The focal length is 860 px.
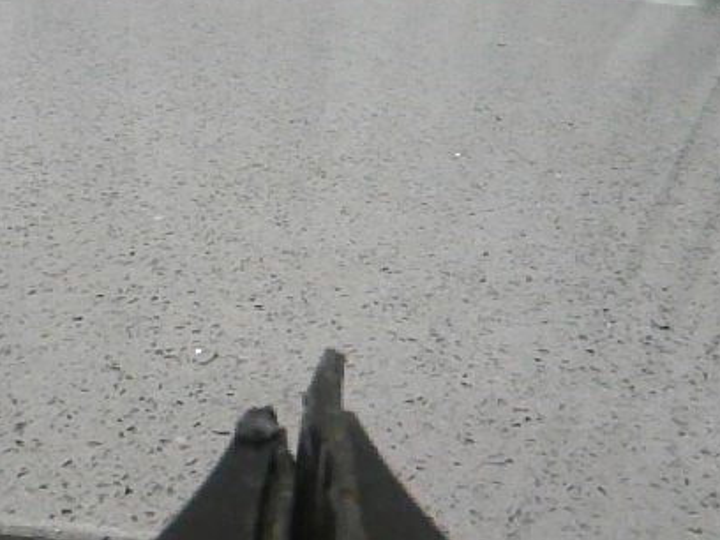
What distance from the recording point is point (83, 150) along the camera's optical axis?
1.188 ft

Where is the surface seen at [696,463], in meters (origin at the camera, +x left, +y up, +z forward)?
(-0.085, -0.049, 0.226)

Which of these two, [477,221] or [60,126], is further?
[60,126]

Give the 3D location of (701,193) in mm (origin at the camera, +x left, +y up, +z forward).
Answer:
(-147, 33, 386)

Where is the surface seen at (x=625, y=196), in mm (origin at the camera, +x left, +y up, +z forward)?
(-112, 31, 374)

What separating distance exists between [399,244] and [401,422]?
10.2 cm

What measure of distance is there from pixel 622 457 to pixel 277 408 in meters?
0.09

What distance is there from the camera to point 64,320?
0.826 ft

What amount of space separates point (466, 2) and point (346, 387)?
522 mm

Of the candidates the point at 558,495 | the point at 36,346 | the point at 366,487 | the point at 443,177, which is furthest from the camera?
the point at 443,177

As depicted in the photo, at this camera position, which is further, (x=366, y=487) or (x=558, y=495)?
(x=558, y=495)

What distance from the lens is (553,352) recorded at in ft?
0.87

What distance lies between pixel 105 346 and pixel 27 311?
3.0 cm

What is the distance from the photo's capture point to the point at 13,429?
0.21 m

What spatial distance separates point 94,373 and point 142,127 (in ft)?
0.62

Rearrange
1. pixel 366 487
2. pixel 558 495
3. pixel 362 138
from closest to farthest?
pixel 366 487
pixel 558 495
pixel 362 138

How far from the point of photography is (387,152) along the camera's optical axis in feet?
1.30

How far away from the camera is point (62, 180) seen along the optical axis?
1.097ft

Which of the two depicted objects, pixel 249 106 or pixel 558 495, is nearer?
pixel 558 495

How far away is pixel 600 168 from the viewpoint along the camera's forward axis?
0.40 m

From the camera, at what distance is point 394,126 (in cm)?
42.7

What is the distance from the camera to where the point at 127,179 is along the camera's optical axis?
342mm

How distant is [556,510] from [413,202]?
0.17 meters
